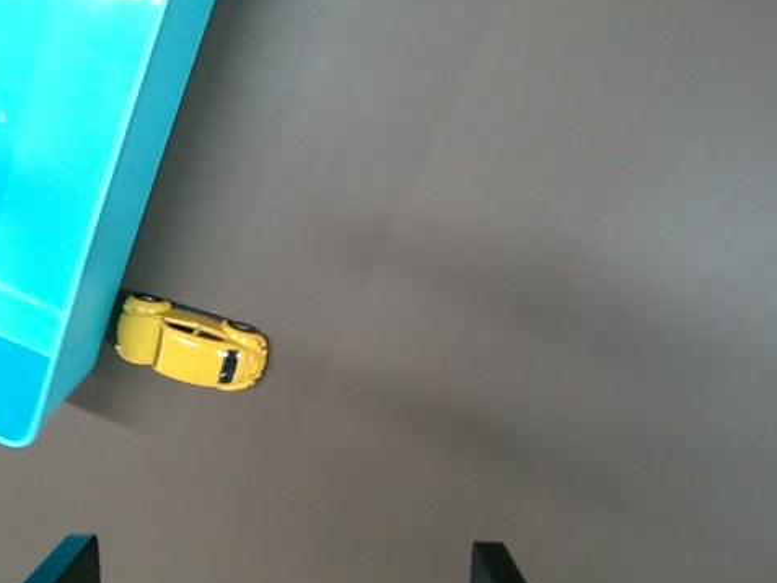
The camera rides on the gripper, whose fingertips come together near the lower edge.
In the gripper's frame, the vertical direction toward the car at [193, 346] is up.
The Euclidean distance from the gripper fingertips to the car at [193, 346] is 10.8 inches.
